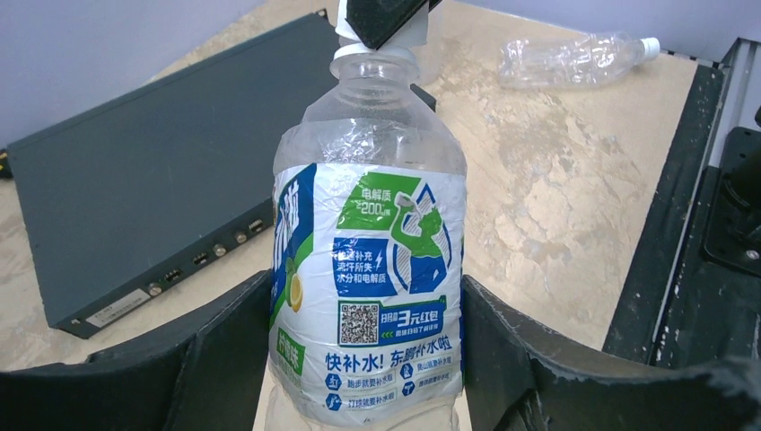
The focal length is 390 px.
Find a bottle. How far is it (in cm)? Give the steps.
Location: (588, 60)
Opposite edges: (500, 68), (658, 54)
Size in pixels = sqrt((658 - 500)**2 + (68 - 54)**2) = 159 px
True size ~ 20.8 cm
Distance = focal length * true size / size in pixels = 390 * 20.8 / 159 = 51.0 cm
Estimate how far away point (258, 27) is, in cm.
67.0
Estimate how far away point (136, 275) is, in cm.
35.3
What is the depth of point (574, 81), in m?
0.52
